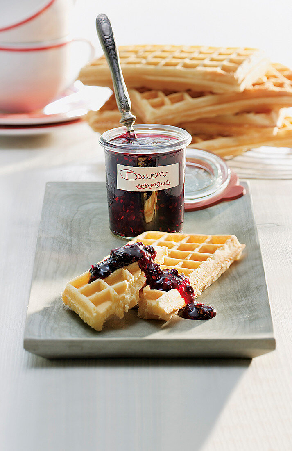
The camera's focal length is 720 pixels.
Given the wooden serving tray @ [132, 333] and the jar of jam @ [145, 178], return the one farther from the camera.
The jar of jam
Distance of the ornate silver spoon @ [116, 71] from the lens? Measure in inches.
Approx. 26.7 in
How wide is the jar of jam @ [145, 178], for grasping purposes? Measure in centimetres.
Approx. 7.0 cm
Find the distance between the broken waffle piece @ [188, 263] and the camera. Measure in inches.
Approx. 23.7 in
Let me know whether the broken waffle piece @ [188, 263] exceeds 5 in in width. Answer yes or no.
No
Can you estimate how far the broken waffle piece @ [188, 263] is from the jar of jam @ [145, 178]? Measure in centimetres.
Approx. 9.0 cm
